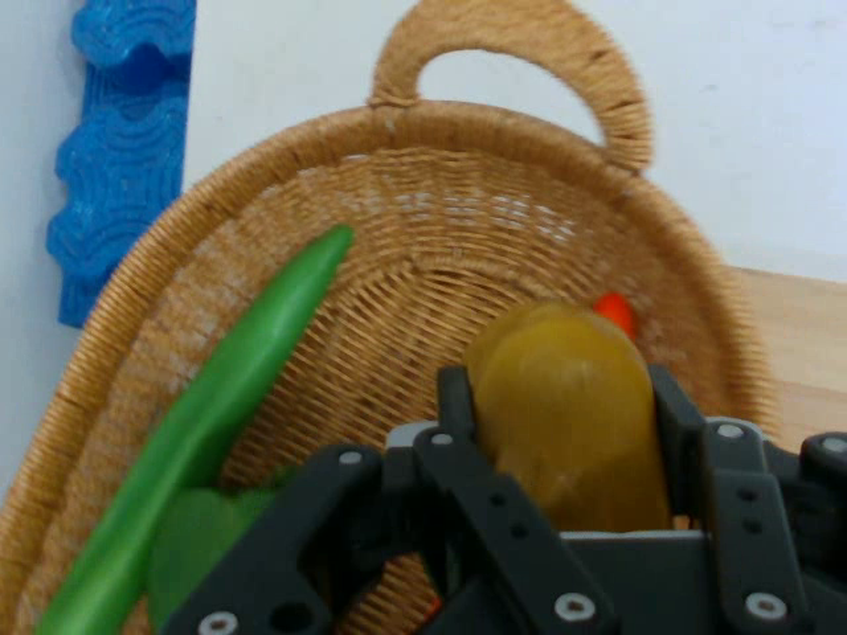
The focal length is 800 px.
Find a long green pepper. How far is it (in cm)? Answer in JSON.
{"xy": [183, 455], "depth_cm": 33.1}
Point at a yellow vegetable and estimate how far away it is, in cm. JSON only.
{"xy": [560, 380], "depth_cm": 16.8}
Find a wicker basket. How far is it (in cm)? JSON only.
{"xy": [481, 208], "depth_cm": 35.3}
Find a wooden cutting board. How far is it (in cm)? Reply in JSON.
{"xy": [801, 311], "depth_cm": 33.2}
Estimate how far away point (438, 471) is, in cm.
13.3
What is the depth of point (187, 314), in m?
0.35
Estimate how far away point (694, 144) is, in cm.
36.9
